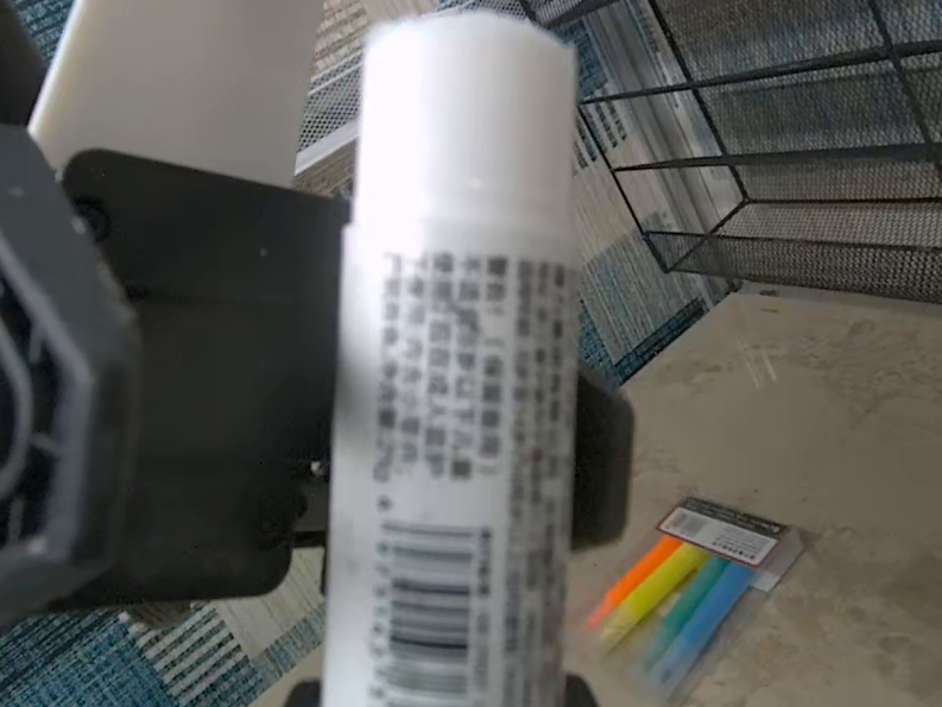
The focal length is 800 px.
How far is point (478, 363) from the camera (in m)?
0.07
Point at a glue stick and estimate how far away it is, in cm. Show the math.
Location: (455, 373)
Edges: (329, 500), (575, 513)
Apparent span = sqrt((575 - 329)^2 + (513 - 500)^2) = 246 px
Actual span ≈ 2.2 cm
Depth = focal length * actual span / apparent span = 800 * 2.2 / 246 = 7.2 cm
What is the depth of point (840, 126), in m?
0.67
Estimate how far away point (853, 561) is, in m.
0.48
